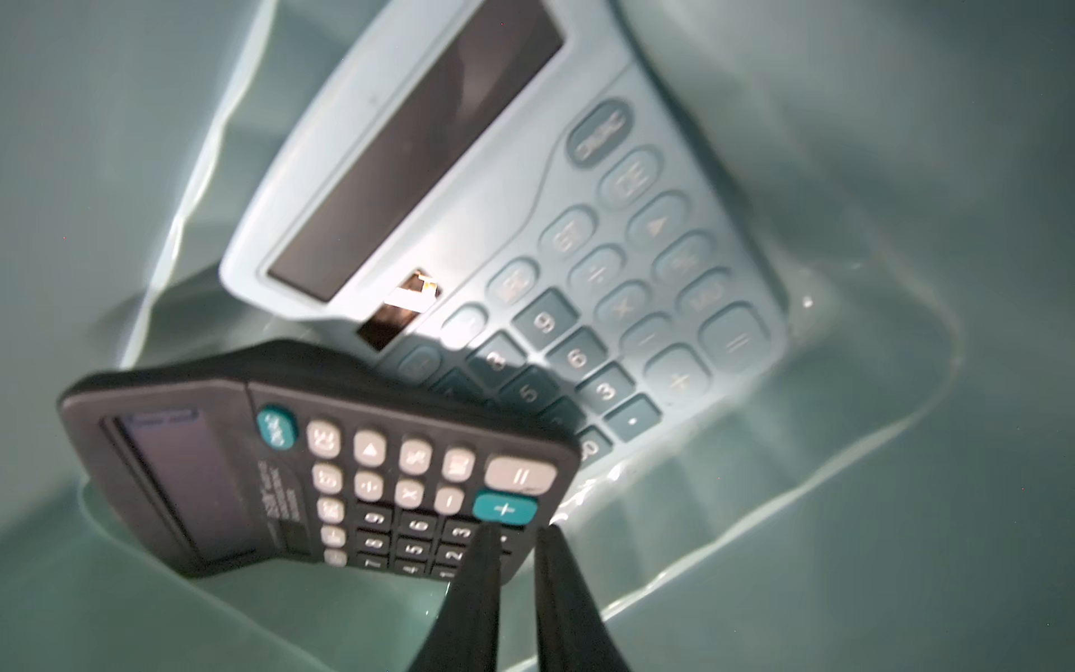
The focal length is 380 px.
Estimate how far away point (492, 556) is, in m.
0.082
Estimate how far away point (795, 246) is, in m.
0.111
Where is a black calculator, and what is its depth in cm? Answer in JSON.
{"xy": [255, 453], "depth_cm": 11.3}
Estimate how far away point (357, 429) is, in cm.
10.9
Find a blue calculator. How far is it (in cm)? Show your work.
Location: (487, 222)
Opposite edges: (318, 94), (787, 342)
Size in pixels = √((787 - 318)² + (342 - 94)²) = 531 px
True size ≈ 14.9 cm
Depth = focal length × true size / size in pixels = 380 × 14.9 / 531 = 10.7 cm
